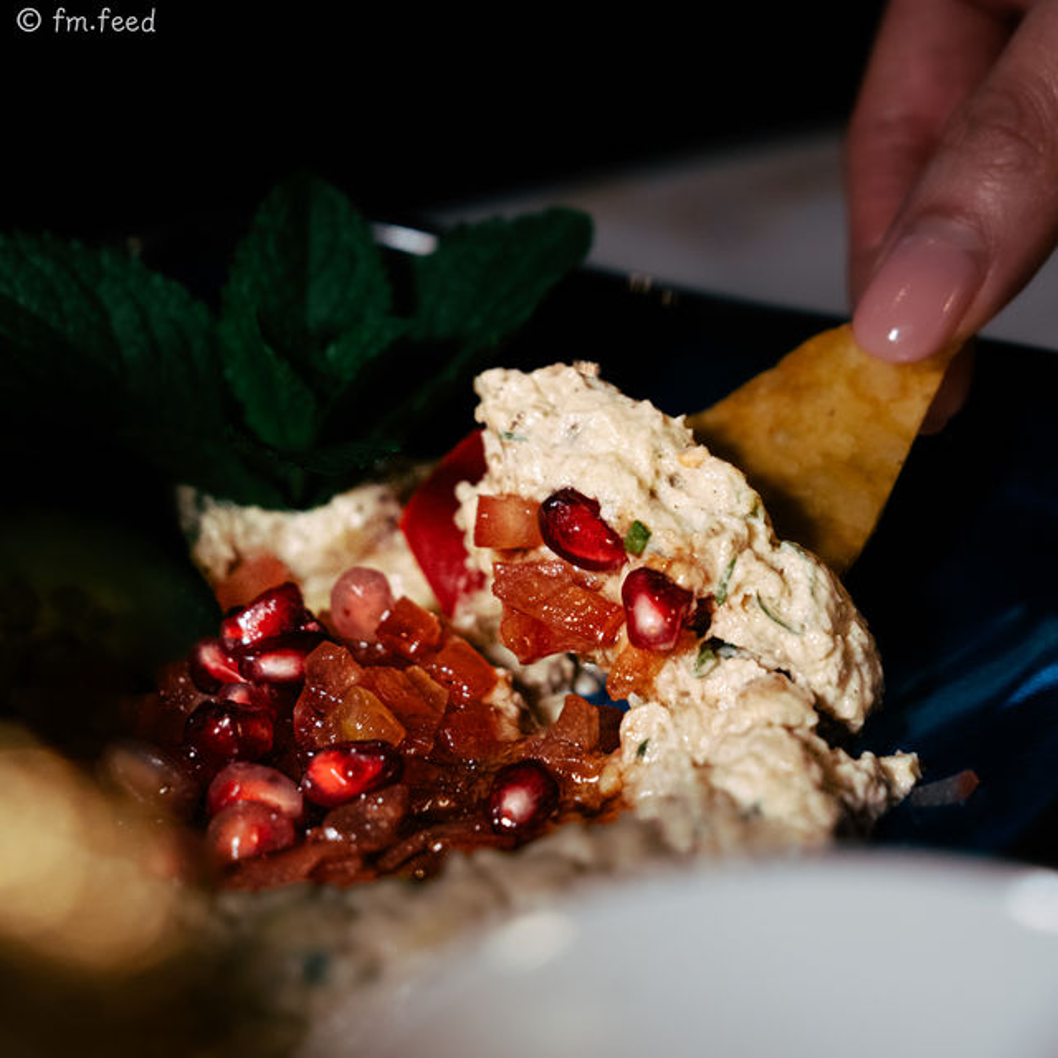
the mint leaf seen at (313, 281) real width: 2.5 centimeters
nearer to lens (the pomegranate seed seen at (349, 771) / the mint leaf seen at (313, 281)): the pomegranate seed
